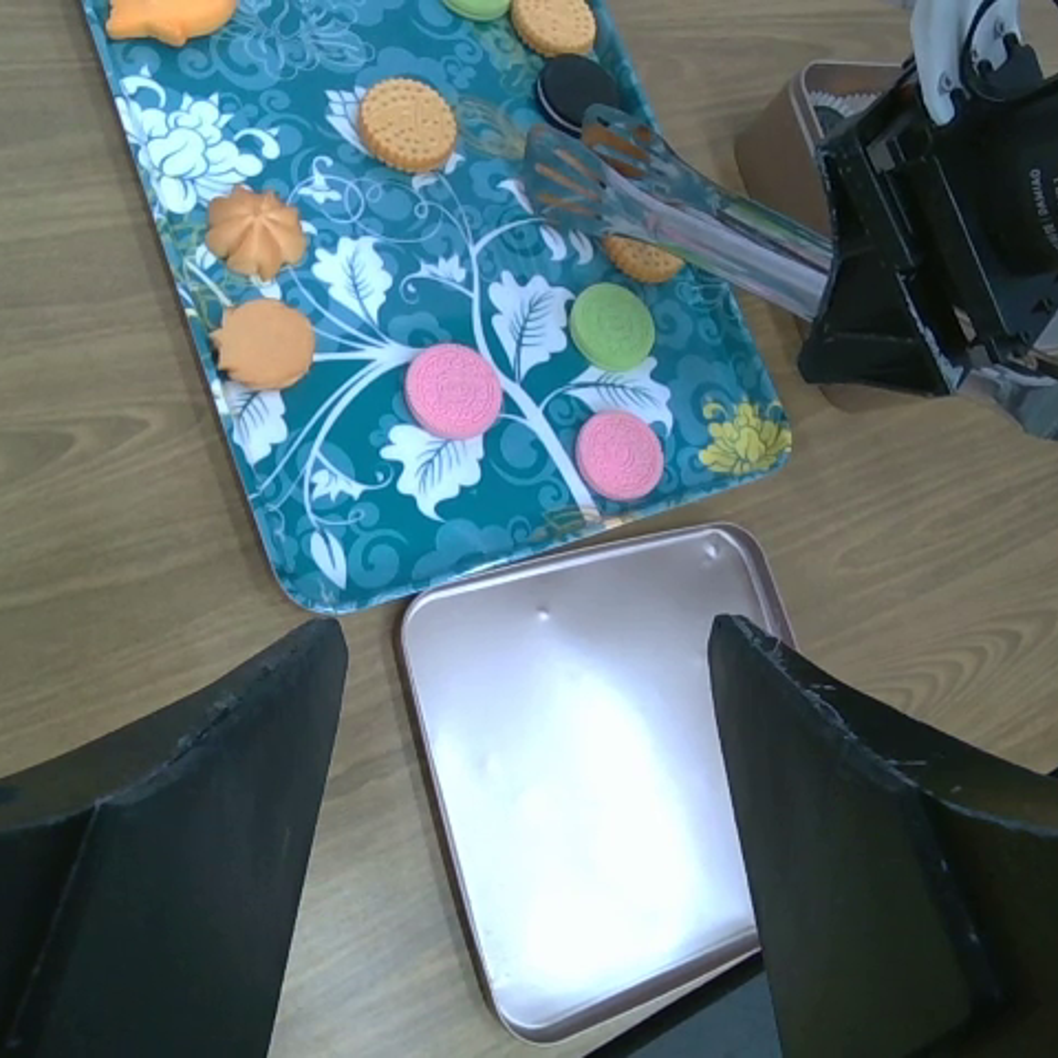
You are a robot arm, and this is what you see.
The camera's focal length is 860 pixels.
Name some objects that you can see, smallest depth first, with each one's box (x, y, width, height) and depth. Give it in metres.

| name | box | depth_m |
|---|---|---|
| tan round cookie | [212, 298, 103, 92] | 0.351 |
| teal floral tray | [84, 0, 707, 613] | 0.361 |
| orange flower-shaped toy | [207, 187, 99, 95] | 0.366 |
| white rectangular tray | [401, 525, 390, 520] | 0.375 |
| pink round cookie | [406, 344, 97, 97] | 0.386 |
| tan round cookie | [357, 77, 99, 95] | 0.407 |
| pink round cookie | [575, 410, 88, 90] | 0.409 |
| green round cookie | [569, 282, 86, 91] | 0.427 |
| tan round cookie | [602, 234, 81, 50] | 0.439 |
| black round cookie | [536, 55, 83, 82] | 0.452 |

